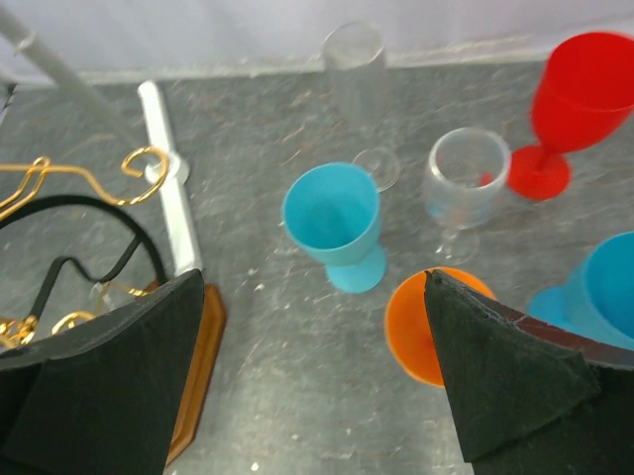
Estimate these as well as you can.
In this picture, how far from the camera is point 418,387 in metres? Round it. 0.41
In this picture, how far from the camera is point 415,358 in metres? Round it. 0.28
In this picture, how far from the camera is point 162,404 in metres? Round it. 0.11
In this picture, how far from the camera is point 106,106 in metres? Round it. 0.45
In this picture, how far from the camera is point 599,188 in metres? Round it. 0.44
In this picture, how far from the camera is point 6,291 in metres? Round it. 0.59
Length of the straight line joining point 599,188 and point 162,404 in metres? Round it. 0.51
